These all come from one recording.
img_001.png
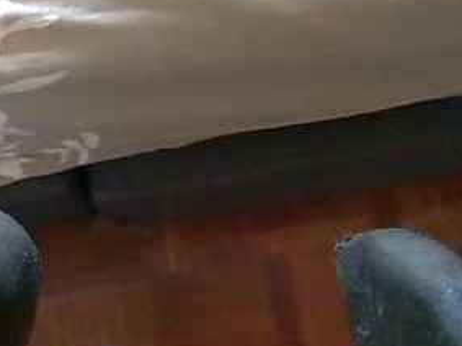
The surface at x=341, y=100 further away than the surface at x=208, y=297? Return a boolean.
false
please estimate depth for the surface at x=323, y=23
about 32.5 centimeters
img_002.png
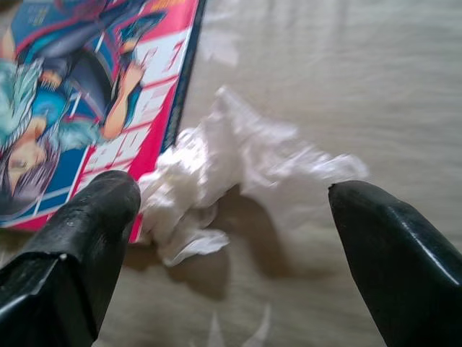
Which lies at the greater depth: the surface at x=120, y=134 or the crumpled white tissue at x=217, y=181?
the surface at x=120, y=134
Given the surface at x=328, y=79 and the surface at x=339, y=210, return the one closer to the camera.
the surface at x=339, y=210
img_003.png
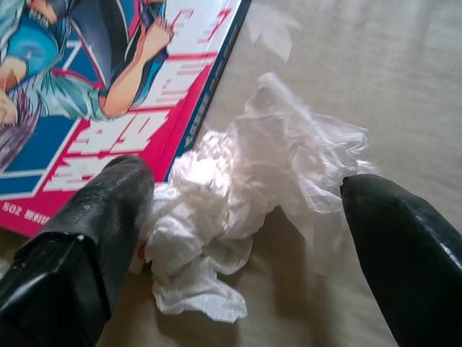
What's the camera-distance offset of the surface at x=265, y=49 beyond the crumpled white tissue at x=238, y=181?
about 5.1 centimeters
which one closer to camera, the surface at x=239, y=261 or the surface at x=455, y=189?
the surface at x=239, y=261
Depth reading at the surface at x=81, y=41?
about 14.2 centimeters
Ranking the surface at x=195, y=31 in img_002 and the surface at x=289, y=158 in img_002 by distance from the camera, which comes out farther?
the surface at x=195, y=31 in img_002
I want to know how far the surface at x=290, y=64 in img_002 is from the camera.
about 18.3 centimeters
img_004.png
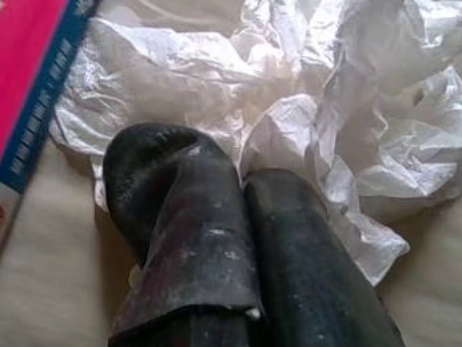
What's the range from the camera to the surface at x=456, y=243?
about 11.8 centimeters
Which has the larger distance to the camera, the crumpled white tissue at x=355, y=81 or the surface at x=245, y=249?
the crumpled white tissue at x=355, y=81
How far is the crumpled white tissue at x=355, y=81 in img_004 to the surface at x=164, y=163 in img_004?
about 4.1 centimeters
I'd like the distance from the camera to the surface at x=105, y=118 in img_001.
about 35.5 centimeters
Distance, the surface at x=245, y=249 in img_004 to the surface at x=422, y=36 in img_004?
about 8.0 centimeters
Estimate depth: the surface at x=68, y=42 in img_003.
about 14.2 centimeters
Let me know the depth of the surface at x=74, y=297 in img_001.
about 69.9 centimeters
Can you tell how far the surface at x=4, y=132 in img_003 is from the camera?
about 12.6 centimeters
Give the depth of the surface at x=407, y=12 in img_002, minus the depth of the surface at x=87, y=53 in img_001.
-12.4 centimeters
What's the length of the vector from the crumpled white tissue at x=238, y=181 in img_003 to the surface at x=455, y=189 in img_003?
about 10.7 centimeters
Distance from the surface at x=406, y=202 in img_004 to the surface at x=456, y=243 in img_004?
about 1.3 centimeters
